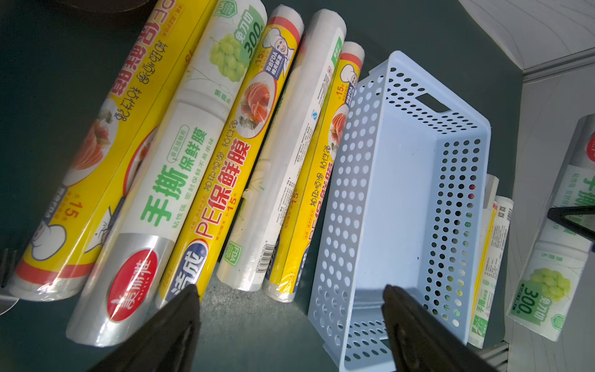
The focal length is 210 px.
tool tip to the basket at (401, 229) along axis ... 23 cm
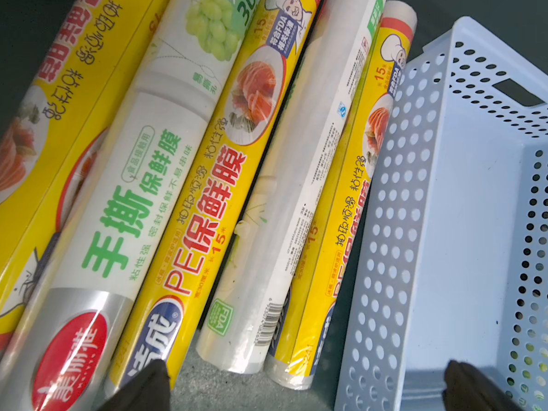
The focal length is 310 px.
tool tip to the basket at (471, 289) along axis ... 22 cm
